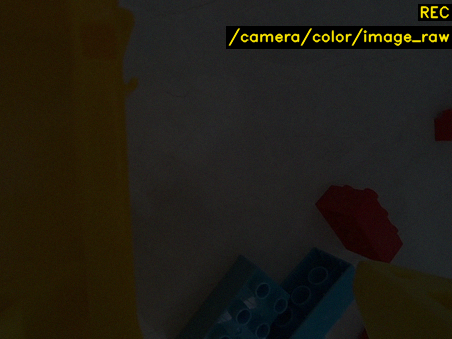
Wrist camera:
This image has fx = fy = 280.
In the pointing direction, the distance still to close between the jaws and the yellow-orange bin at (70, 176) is 3.9 centimeters.
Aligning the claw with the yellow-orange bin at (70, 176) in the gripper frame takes 6.7 centimeters left and 1.7 centimeters up.
